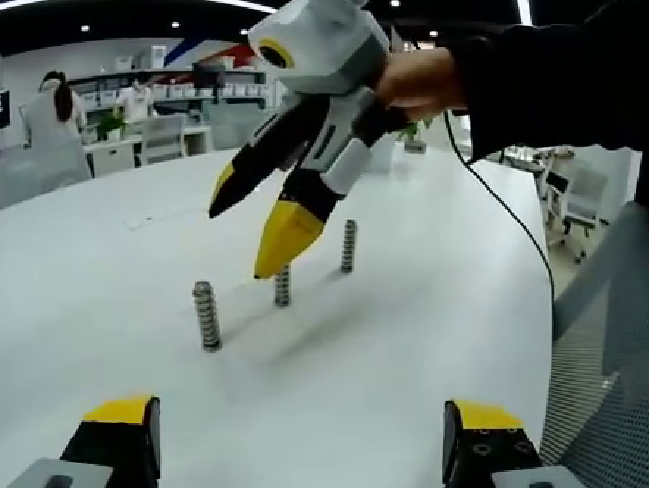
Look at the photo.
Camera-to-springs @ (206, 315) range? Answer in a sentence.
Seen from the camera, the springs @ (206, 315) lie at a depth of 21.5 cm.

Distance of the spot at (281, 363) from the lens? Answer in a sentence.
The distance between the lens and the spot at (281, 363) is 21.9 cm.

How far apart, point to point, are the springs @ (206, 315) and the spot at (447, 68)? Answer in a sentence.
A string stretched from the springs @ (206, 315) to the spot at (447, 68) would measure 25.4 cm.

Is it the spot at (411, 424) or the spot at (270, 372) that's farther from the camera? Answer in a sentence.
Of the spot at (411, 424) and the spot at (270, 372), the camera is farther from the spot at (270, 372).

